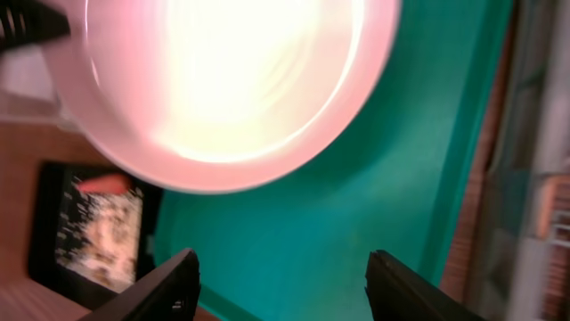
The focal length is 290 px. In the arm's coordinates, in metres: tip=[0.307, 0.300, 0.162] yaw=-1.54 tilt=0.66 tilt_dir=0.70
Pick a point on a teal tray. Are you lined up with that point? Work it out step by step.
Teal tray: pixel (283, 237)
Where the gripper would land if lowered vertically: (370, 214)
Gap right in the image ≈ -0.085 m
Gap up in the image ≈ -0.028 m
Image right, in the arm's axes = (cos(yaw), sin(yaw)) = (cos(-1.54), sin(-1.54)) = (0.031, -1.000)
Image up, in the arm's axes = (-sin(yaw), cos(yaw)) = (1.000, 0.031)
Move = gap right * image right + gap up * image up = -0.085 * (0.031, -1.000) + (-0.028) * (1.000, 0.031) = (-0.031, 0.084) m
Goal = tip + move = (0.307, 0.300) + (-0.031, 0.084) = (0.276, 0.384) m
Distance to move = sqrt((-0.031)^2 + 0.084^2) = 0.090 m
Lined up (within 0.02 m)? 0.090 >= 0.02, so no
